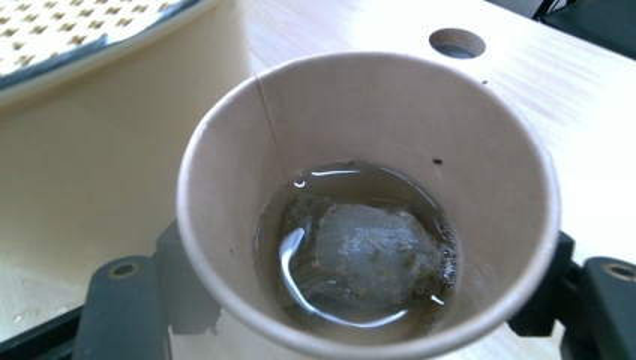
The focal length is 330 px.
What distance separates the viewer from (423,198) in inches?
4.81

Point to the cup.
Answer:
(366, 203)

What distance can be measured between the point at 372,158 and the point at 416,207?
0.026 metres

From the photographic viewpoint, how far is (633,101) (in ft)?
0.791

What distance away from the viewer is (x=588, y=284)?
6.2 centimetres

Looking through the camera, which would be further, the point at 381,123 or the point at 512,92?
the point at 512,92

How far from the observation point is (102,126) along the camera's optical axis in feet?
0.288

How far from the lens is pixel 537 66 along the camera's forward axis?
0.885 ft

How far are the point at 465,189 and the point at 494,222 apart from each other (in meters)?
0.015

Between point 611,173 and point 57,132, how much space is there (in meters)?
0.280

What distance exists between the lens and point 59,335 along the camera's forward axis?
0.060m

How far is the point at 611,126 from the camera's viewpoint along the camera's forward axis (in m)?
0.228

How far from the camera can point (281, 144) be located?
0.111 m

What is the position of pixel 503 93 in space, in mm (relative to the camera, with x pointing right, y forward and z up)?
(144, 252, 67)

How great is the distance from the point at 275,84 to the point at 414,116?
0.043 m

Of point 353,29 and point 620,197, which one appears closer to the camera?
point 620,197

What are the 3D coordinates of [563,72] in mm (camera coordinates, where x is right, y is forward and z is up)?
(201, 264, 87)
